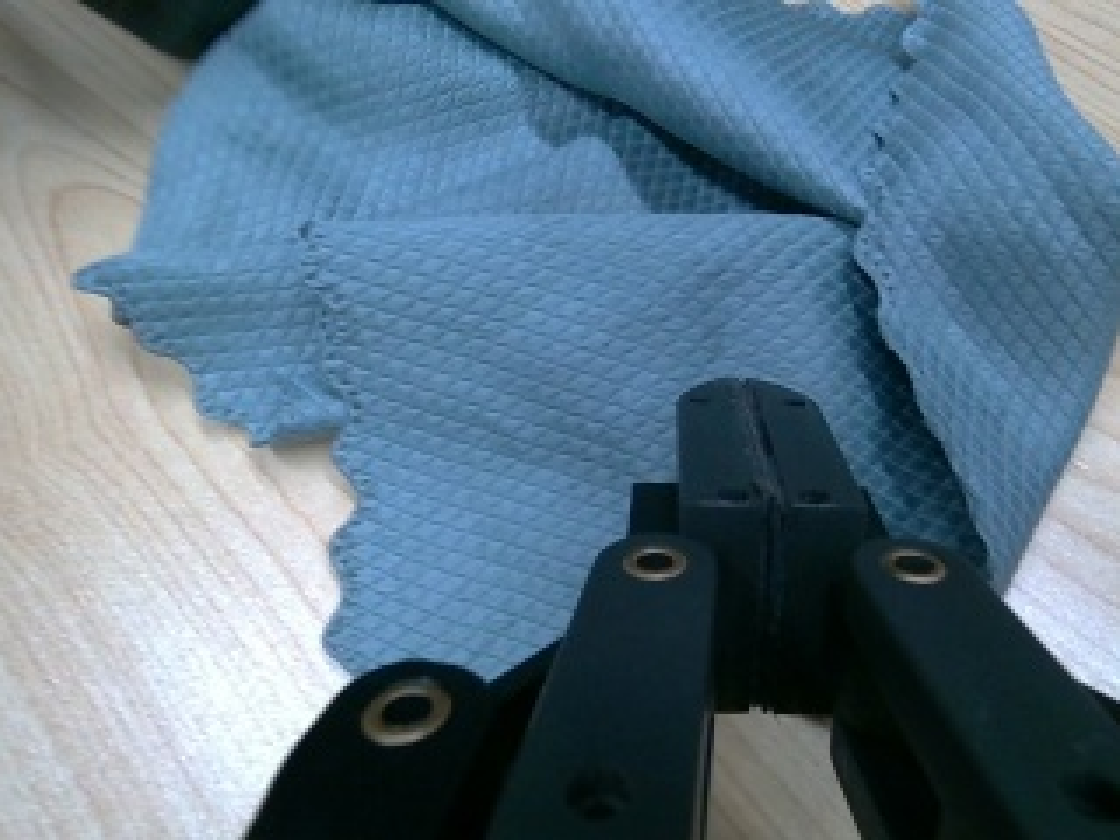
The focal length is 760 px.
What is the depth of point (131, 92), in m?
0.156
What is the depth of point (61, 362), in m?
0.128
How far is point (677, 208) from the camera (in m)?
0.133
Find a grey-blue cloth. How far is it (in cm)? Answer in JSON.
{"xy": [523, 211], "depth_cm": 12.7}
